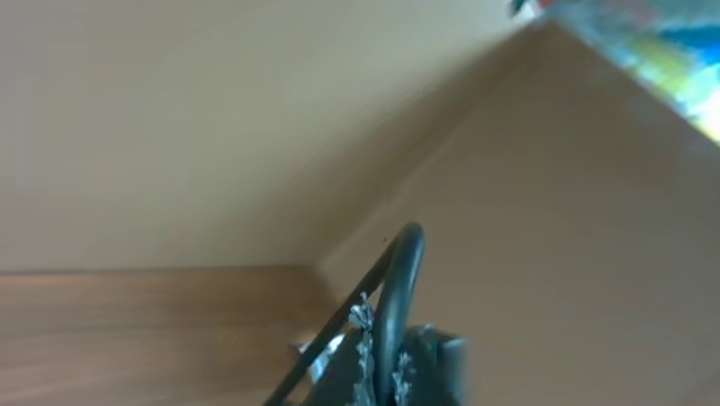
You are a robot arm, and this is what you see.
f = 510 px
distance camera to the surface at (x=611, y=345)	87.1 centimetres
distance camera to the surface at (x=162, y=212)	78.9 centimetres
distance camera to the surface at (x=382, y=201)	116.3 centimetres
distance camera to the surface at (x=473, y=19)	84.7 centimetres
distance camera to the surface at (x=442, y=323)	105.2 centimetres
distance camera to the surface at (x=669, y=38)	202.9 centimetres
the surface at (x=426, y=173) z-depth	111.2 centimetres
